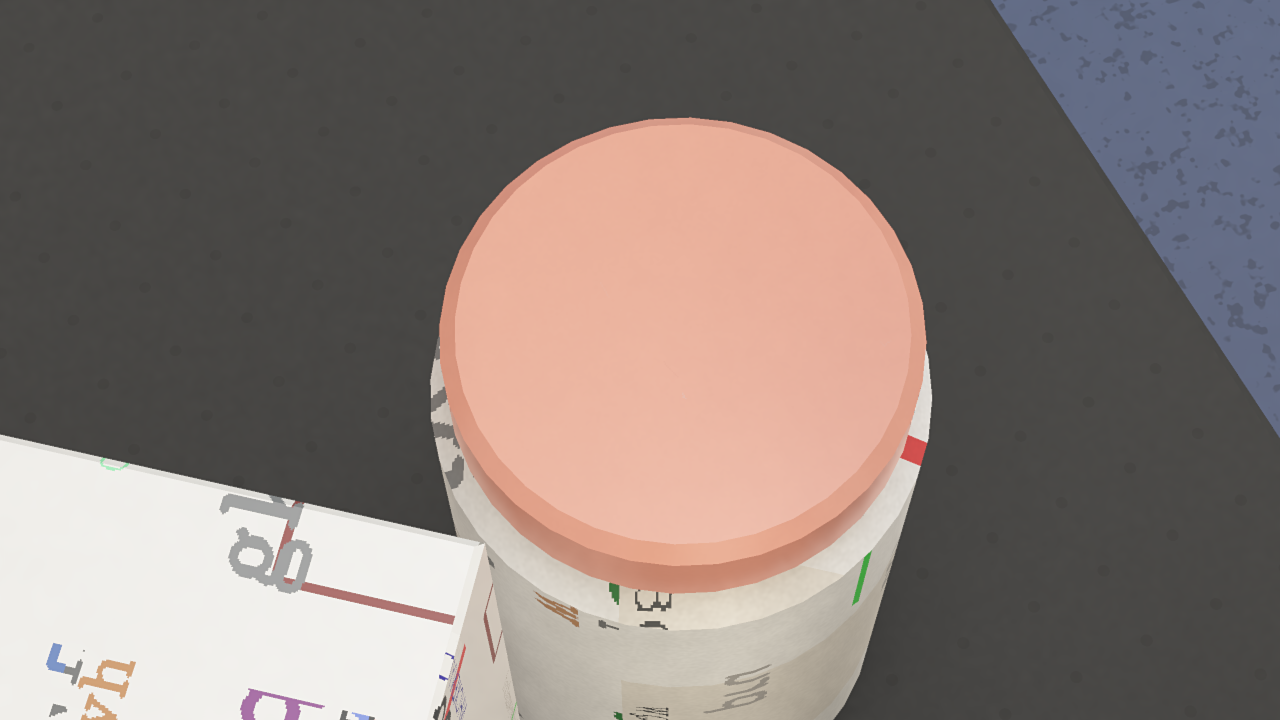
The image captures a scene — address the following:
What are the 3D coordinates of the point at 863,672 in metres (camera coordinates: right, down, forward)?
(0.037, 0.051, 0.405)

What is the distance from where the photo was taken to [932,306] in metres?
0.430

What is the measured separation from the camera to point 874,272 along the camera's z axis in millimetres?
301

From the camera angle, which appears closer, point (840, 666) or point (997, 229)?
point (840, 666)

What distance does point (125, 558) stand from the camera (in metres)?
0.237

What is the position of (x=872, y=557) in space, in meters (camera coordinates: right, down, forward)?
(0.029, 0.025, 0.314)

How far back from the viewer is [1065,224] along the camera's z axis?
0.436 meters

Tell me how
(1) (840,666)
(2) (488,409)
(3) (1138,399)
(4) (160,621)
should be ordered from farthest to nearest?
(3) (1138,399) > (1) (840,666) > (2) (488,409) > (4) (160,621)

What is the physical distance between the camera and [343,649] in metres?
0.233

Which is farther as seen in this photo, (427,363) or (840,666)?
(427,363)

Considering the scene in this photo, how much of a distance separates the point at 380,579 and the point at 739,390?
7.2cm

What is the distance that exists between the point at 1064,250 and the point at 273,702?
23.5 cm

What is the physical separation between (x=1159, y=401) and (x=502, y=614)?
141mm

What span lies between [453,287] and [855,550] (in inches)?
2.34

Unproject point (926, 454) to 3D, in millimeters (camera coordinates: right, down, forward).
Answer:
(49, 16, 419)

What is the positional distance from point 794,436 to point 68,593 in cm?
9.4

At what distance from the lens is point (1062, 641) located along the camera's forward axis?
0.407m

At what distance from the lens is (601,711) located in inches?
13.74

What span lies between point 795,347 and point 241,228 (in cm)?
16.6

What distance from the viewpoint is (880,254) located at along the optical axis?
30.2 cm

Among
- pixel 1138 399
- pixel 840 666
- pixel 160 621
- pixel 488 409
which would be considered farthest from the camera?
pixel 1138 399

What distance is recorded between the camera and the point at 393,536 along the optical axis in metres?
0.238
